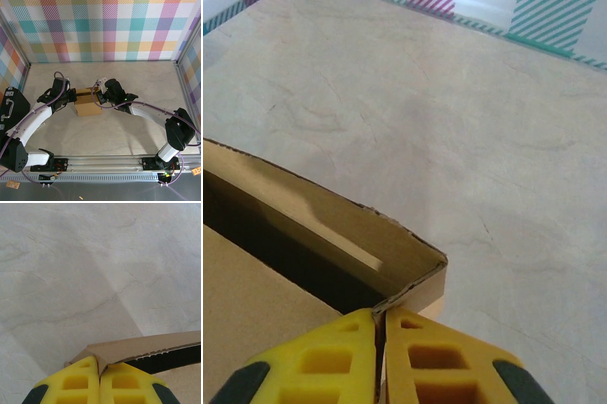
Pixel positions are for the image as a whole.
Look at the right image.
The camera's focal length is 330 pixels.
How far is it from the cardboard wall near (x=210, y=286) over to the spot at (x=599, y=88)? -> approximately 43.1 centimetres
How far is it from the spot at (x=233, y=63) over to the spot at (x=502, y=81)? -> approximately 36.7 centimetres
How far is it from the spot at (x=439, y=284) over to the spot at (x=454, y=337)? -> approximately 3.0 centimetres
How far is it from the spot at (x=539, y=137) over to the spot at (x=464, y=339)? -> approximately 32.7 centimetres
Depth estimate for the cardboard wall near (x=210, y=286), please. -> approximately 12.6 centimetres
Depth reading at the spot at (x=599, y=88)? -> approximately 39.3 centimetres
